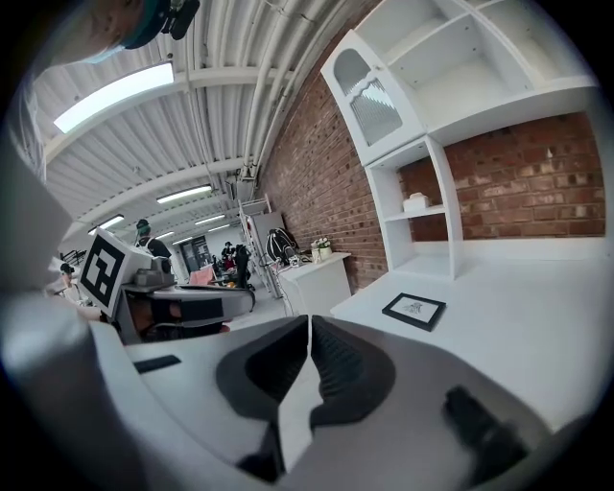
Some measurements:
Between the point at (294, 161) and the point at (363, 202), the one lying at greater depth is the point at (294, 161).
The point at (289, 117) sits 1.49 meters from the camera.
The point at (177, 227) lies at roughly 3.40 meters from the camera.
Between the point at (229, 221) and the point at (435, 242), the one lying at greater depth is the point at (229, 221).
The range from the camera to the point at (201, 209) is 3.59 meters.
